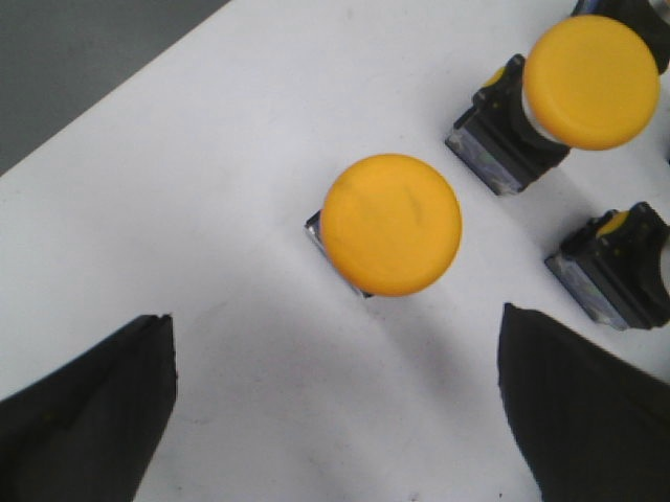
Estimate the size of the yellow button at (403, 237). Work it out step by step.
Real size ≈ 3.7 cm
Edges: (341, 175), (440, 274)
Size in the image = √((440 - 341)² + (274 - 175)²) = 140 px
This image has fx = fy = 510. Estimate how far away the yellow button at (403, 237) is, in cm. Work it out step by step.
Depth = focal length × real size / size in the image = 510 × 3.7 / 140 = 13.5 cm
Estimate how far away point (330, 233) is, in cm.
13.4
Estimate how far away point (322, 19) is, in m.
0.217
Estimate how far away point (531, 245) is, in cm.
21.4
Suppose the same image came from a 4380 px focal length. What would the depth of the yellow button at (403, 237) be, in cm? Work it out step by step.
Depth = focal length × real size / size in the image = 4380 × 3.7 / 140 = 115.8 cm
